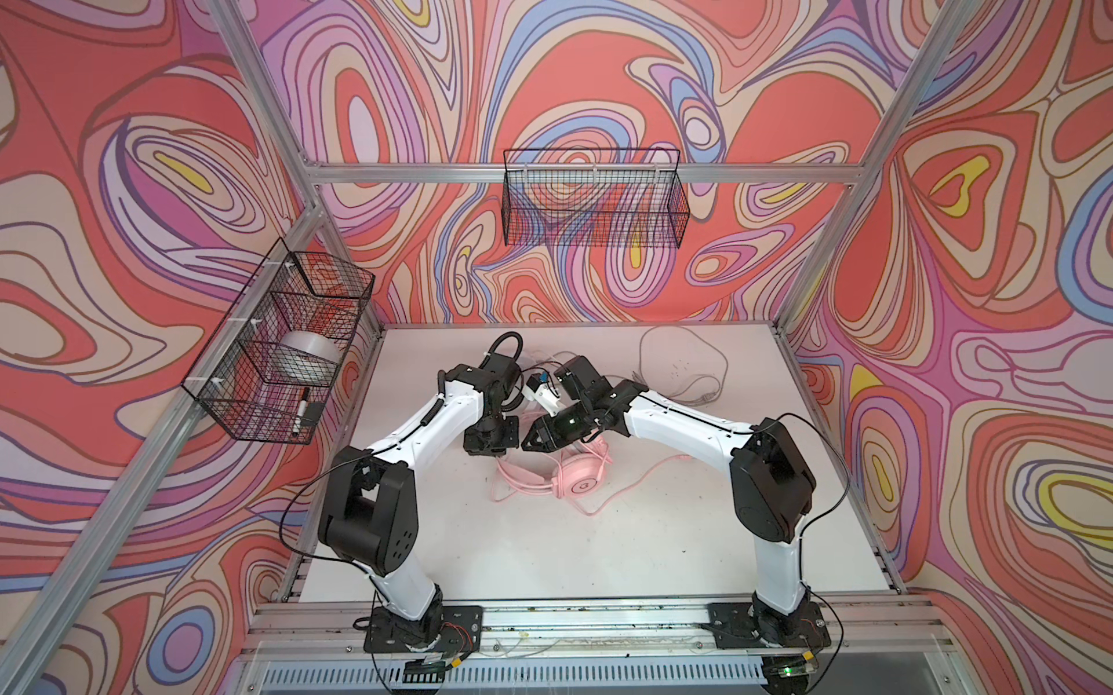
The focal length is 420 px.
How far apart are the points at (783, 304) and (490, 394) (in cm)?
100.0
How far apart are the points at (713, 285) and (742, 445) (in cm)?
77.9
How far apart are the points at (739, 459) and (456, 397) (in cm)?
37.6
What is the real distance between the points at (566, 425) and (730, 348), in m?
0.661
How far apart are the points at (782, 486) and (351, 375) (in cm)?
104.5
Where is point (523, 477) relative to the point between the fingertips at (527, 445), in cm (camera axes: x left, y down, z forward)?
0.3, 5.3, -4.1
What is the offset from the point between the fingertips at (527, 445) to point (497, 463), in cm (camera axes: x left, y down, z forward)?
5.6, 3.1, -2.0
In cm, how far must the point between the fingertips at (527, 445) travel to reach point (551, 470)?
7.3
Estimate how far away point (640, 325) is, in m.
1.294
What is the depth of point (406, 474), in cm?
46.0
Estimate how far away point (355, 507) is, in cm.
49.5
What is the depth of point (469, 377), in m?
0.640
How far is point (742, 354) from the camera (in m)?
1.182
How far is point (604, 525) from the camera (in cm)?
86.5
